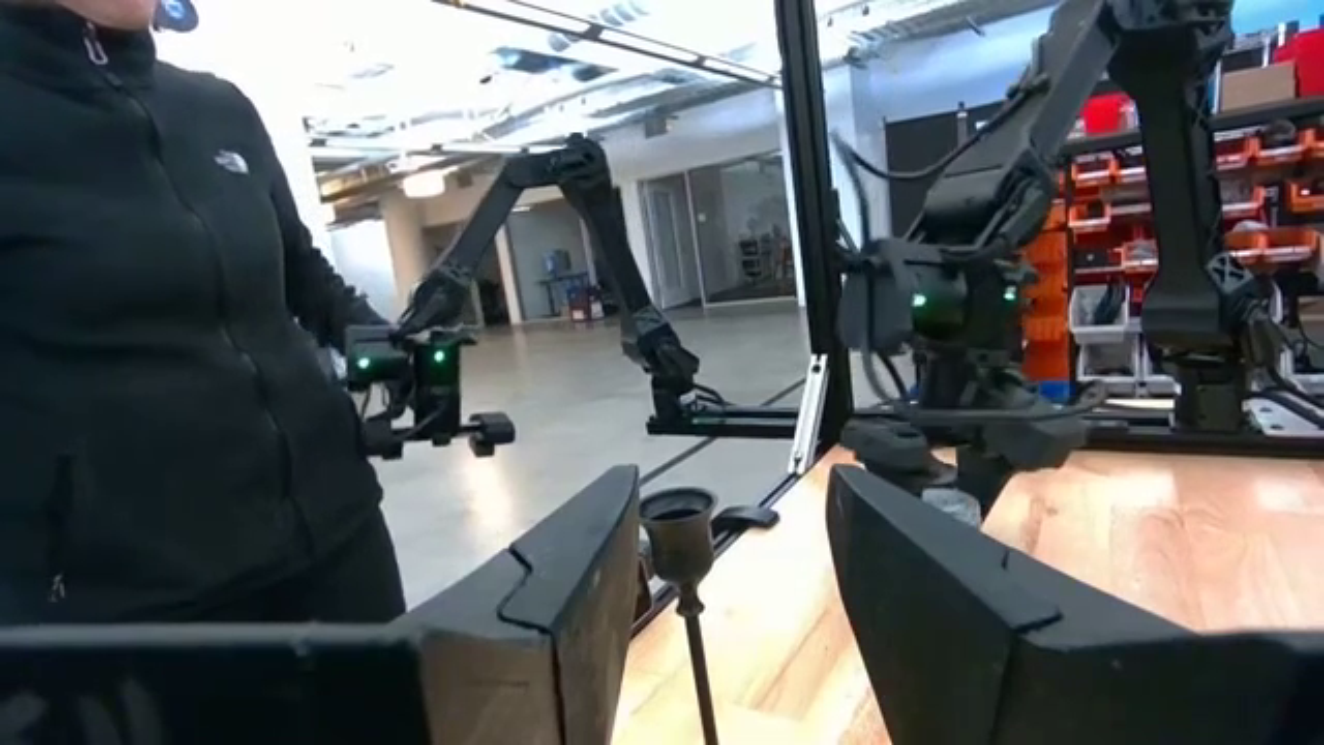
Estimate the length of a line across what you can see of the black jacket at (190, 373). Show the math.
True size ≈ 38.6 cm
Endpoints: (190, 73), (190, 603)
Apparent size = 603 − 73 = 530 px
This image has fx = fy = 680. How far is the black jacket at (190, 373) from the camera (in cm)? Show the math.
Depth = focal length × true size ÷ apparent size = 680 × 38.6 ÷ 530 = 49.5 cm
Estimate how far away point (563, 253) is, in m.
4.73
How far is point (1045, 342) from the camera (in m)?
2.30
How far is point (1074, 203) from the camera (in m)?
2.02
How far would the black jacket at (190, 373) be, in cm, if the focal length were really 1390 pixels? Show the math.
Depth = focal length × true size ÷ apparent size = 1390 × 38.6 ÷ 530 = 101.2 cm
